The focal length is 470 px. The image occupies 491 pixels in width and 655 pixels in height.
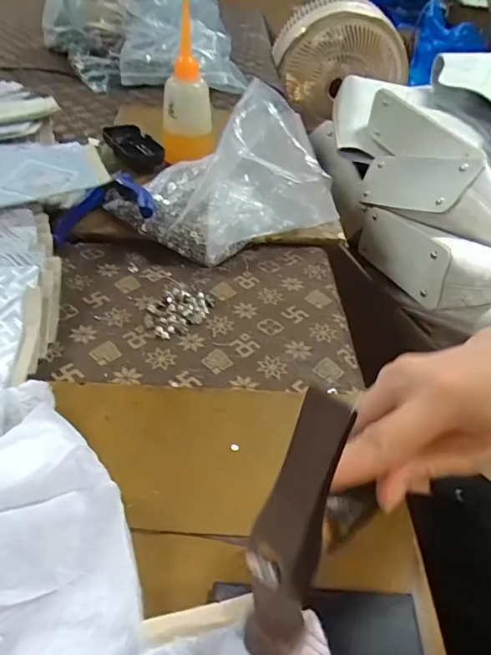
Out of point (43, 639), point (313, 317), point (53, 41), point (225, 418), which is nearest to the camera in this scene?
point (43, 639)

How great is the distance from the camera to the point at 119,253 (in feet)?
1.64

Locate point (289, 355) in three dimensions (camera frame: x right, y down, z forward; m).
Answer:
(0.038, 0.024, 0.408)

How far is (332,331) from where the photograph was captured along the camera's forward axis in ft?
1.43

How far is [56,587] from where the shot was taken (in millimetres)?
248

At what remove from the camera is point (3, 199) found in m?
0.44

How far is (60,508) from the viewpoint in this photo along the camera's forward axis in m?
0.25

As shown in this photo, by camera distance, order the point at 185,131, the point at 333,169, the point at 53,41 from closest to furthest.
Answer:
the point at 185,131 < the point at 333,169 < the point at 53,41

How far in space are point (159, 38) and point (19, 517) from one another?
87.3cm

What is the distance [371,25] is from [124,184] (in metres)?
0.83

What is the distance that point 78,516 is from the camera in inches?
10.21

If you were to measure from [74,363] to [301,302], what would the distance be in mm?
215

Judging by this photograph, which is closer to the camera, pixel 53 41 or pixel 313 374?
pixel 313 374

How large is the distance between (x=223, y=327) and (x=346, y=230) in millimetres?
544

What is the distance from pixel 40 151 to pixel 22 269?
168mm

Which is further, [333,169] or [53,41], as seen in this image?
[53,41]

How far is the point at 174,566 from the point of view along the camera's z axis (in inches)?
10.58

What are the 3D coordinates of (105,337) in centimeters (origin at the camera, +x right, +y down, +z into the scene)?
(-12.2, 0.8, 40.9)

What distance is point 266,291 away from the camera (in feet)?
1.54

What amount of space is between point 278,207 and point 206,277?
0.12 meters

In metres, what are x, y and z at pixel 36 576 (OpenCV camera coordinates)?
(-0.109, 0.129, 0.245)

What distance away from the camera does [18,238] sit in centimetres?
43.3

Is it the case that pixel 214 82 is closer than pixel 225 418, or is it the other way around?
pixel 225 418
